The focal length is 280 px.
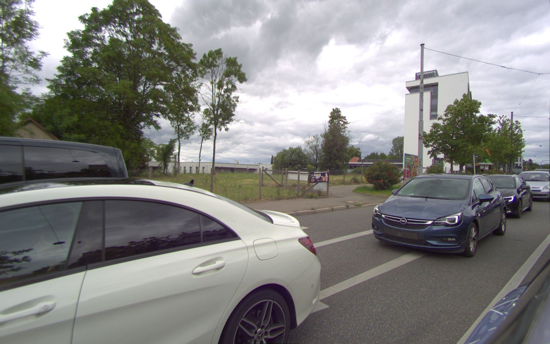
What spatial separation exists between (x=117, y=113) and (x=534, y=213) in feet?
85.4

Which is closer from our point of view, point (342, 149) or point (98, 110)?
point (98, 110)

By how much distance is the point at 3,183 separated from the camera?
5.04 ft

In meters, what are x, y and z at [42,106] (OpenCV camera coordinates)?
(-17.03, -4.43, 21.18)

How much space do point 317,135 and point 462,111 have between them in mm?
35537

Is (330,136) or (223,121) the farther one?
(330,136)

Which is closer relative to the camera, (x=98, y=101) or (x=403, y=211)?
(x=403, y=211)

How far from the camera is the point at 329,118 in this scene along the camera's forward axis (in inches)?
2600

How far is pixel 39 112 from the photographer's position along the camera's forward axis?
67.7 ft

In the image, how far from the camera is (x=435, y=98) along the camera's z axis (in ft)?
235

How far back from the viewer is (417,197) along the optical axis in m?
5.52

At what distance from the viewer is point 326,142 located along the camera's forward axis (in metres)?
61.2

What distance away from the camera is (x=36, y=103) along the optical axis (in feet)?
58.5

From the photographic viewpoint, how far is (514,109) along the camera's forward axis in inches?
1835

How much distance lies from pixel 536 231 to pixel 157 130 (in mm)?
23849

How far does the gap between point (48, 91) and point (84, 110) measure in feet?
9.83

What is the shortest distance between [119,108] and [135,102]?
12.4 ft

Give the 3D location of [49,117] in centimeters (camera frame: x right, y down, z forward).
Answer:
(-1549, -342, 1982)

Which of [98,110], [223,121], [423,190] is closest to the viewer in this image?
[423,190]

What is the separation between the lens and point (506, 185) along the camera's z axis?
999cm

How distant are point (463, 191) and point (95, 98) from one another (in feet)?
83.2

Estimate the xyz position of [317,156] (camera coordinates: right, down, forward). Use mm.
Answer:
(9828, -2391, 60533)

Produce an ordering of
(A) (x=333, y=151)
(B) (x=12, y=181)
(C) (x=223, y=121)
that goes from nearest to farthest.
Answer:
(B) (x=12, y=181) < (C) (x=223, y=121) < (A) (x=333, y=151)
